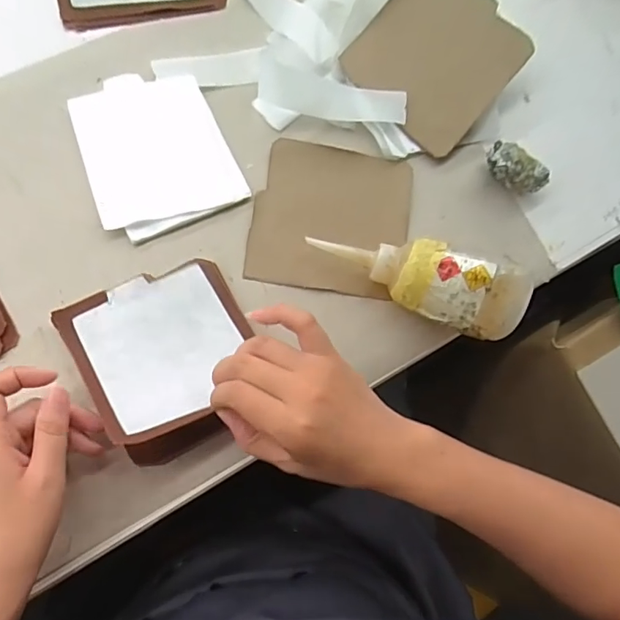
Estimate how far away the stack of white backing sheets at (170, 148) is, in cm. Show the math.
Endpoints: (120, 76), (182, 226)
Actual span ≈ 13.3 cm
Apparent span = √((182 − 120)² + (226 − 76)²) = 162 px
Focal length ≈ 500 px
Distance = focal length × actual span / apparent span = 500 × 13.3 / 162 = 41.0 cm
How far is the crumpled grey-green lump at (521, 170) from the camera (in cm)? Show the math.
Endpoints: (489, 147), (542, 187)
Actual span ≈ 5.9 cm
Apparent span = √((542 − 489)² + (187 − 147)²) = 66 px
Distance = focal length × actual span / apparent span = 500 × 5.9 / 66 = 44.7 cm
